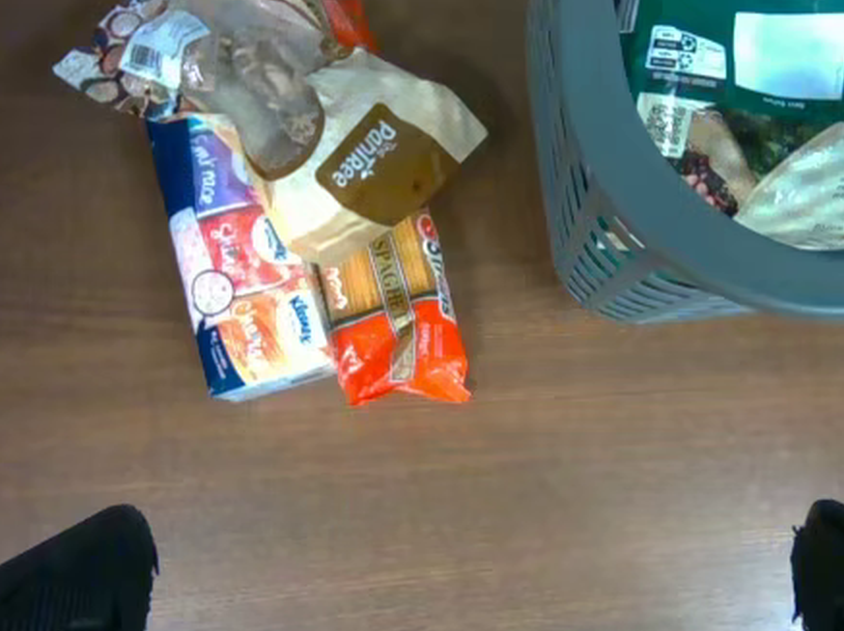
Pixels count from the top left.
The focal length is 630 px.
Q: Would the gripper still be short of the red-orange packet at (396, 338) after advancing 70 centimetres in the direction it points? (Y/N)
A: N
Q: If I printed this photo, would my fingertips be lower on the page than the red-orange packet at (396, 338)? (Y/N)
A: Y
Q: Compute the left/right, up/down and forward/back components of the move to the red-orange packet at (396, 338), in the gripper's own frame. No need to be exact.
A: Left: 6 centimetres, down: 11 centimetres, forward: 27 centimetres
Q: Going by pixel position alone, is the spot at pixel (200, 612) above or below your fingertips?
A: Below
